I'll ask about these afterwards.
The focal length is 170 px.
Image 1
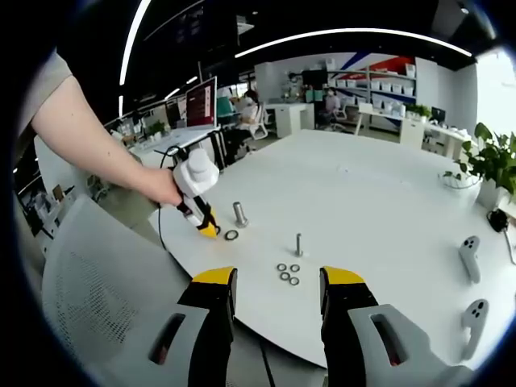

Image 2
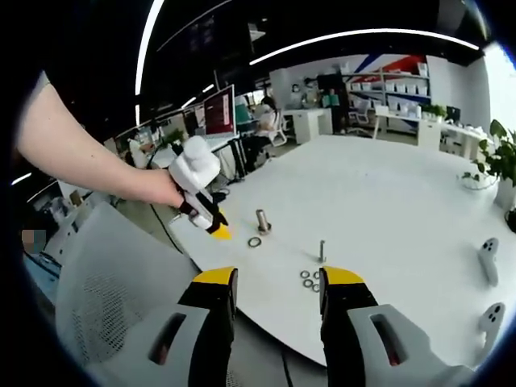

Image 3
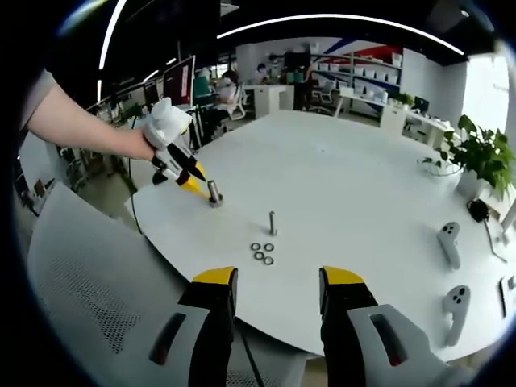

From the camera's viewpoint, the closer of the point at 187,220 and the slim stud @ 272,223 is the slim stud @ 272,223.
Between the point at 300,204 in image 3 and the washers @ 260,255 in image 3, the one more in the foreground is the washers @ 260,255 in image 3.
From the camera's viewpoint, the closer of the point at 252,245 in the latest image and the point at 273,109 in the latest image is the point at 252,245 in the latest image.
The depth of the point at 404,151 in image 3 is six hundred forty millimetres.
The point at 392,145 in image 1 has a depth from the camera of eight hundred twenty-one millimetres.
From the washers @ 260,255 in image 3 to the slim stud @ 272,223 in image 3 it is sixty-three millimetres.
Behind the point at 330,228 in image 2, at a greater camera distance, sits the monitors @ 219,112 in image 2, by three hundred ninety-seven millimetres.
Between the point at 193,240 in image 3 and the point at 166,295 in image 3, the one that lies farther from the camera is the point at 193,240 in image 3.
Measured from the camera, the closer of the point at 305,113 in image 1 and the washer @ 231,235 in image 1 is the washer @ 231,235 in image 1.
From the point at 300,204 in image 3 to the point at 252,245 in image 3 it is one hundred fifty-one millimetres.
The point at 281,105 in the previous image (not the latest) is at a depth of five thousand one hundred eighty-seven millimetres.
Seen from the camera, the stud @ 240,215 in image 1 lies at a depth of four hundred millimetres.
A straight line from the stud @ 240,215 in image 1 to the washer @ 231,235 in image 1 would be fifty-five millimetres long.
